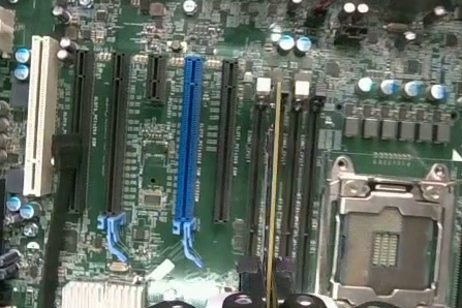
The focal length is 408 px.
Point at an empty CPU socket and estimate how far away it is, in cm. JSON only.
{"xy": [385, 244], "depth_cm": 23.4}
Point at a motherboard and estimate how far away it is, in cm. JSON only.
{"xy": [160, 182], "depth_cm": 23.4}
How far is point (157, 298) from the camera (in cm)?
23.5
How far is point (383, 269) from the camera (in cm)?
23.4
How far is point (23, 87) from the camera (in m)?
0.23
